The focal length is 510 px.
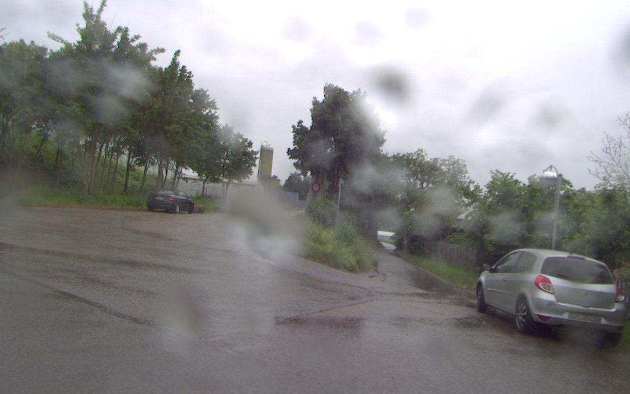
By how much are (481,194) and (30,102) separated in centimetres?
2167

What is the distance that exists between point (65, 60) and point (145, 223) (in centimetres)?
1074

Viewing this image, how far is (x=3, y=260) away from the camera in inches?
358

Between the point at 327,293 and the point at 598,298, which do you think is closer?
the point at 598,298

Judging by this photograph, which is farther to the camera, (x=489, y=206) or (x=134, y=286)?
(x=489, y=206)

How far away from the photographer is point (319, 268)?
592 inches

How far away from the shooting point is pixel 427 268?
26.1m

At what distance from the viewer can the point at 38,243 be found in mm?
11849

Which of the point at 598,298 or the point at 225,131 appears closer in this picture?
the point at 598,298

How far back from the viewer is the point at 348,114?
38374 mm

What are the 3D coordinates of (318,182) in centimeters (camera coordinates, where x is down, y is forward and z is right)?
(-118, 4300, 33)

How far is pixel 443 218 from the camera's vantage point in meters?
28.1

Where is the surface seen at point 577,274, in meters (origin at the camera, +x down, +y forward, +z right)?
(1.22, 8.11, 4.33)

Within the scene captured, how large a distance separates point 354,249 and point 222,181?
5396cm

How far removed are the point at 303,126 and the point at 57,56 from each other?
18475 mm

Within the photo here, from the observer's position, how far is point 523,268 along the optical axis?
9.24 metres

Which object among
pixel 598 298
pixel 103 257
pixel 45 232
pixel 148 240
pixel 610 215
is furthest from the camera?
pixel 148 240

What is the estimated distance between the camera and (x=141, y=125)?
3904cm

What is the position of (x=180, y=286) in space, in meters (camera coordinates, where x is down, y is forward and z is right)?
(1.46, 8.68, -2.26)

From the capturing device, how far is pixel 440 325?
833 cm

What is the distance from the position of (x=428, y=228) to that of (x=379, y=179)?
3017 cm

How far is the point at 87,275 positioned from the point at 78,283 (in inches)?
27.9

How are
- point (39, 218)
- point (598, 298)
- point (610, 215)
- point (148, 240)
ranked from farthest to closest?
point (39, 218) > point (148, 240) > point (610, 215) > point (598, 298)
